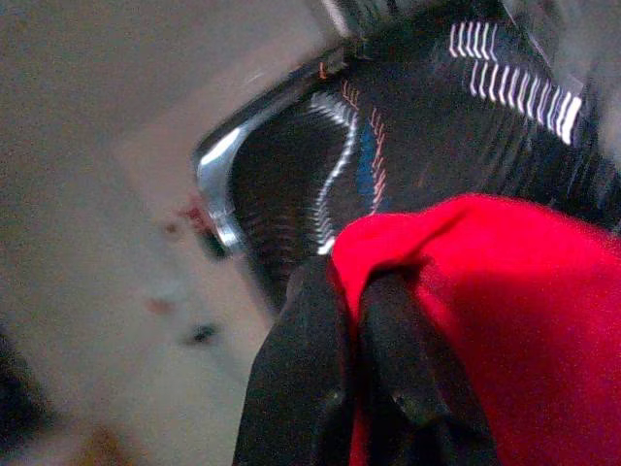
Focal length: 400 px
### What's the distance from my viewpoint to the red garment at (505, 311), in inches? Digits only.
3.2

### What's the distance from my viewpoint to the spot at pixel (338, 248), in inches? Digits only.
3.4

### What's the distance from my viewpoint to the spot at pixel (484, 161), in inches? Digits only.
20.2

### What's the distance from my viewpoint to the spot at pixel (349, 430), in inches? Digits only.
2.3

### What's the distance from my viewpoint to the spot at pixel (376, 321), in inches? Digits only.
2.7

### What's the distance from my viewpoint to the spot at pixel (509, 302), in inches? Digits only.
3.2

### How far from the camera would you say the spot at pixel (279, 389) is, in inches? Digits only.
2.3

### From the red garment at (505, 311), how far is the spot at pixel (376, 321), in inches? Digits only.
1.3

